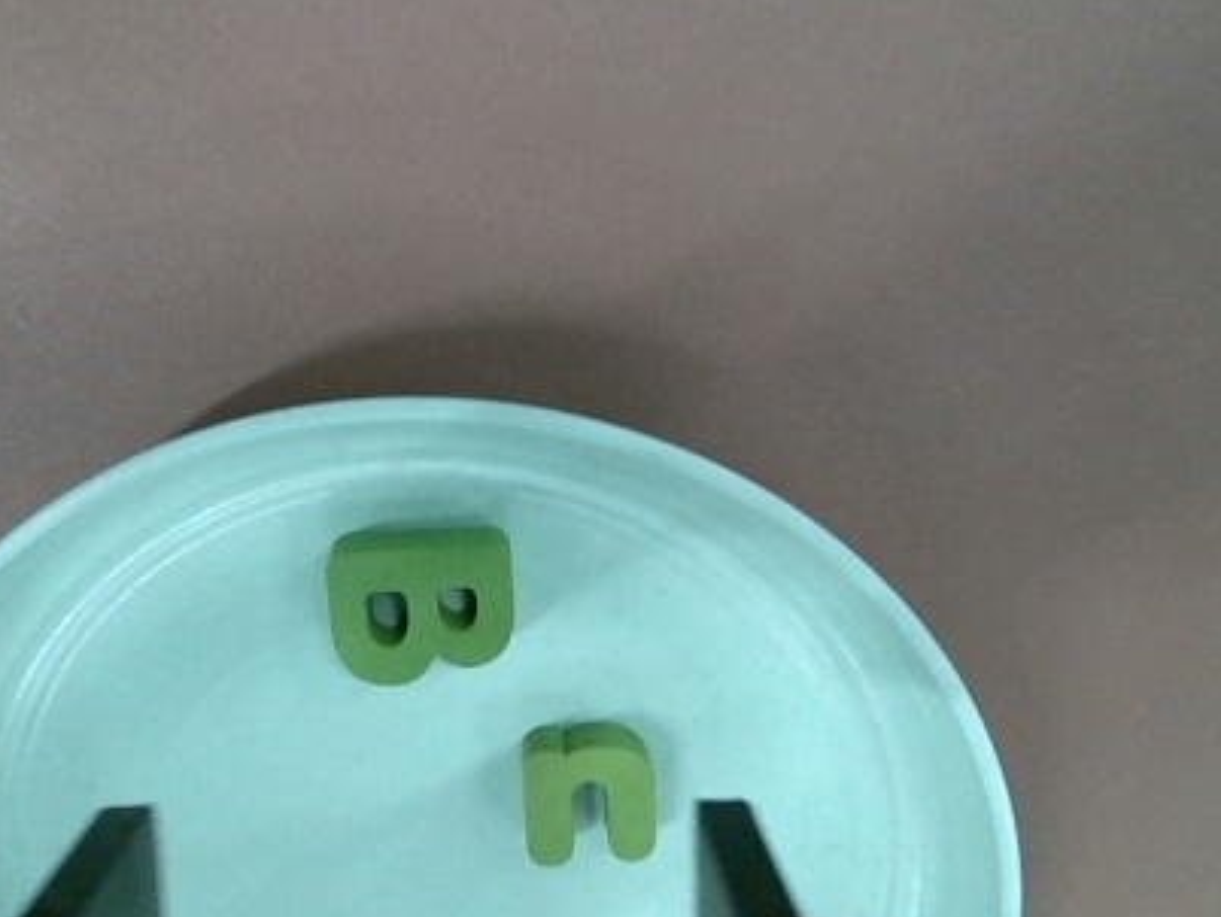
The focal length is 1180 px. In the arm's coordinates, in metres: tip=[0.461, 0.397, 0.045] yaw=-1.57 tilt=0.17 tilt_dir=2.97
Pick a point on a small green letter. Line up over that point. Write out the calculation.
Small green letter: pixel (596, 754)
Going straight down, the gripper lands at: (447, 676)
Gap right in the image ≈ 0.026 m
Gap up in the image ≈ -0.012 m
Image right, in the arm's axes = (cos(yaw), sin(yaw)) = (cos(-1.57), sin(-1.57)) = (0.001, -1.000)
Image up, in the arm's axes = (-sin(yaw), cos(yaw)) = (1.000, 0.001)
Move = gap right × image right + gap up × image up = 0.026 × (0.001, -1.000) + (-0.012) × (1.000, 0.001) = (-0.012, -0.026) m
Target = tip + move = (0.461, 0.397) + (-0.012, -0.026) = (0.449, 0.371) m
Length of the move = √((-0.012)² + (-0.026)²) = 0.029 m
Lined up before moving (within 0.02 m)? 0.029 ≥ 0.02, so no
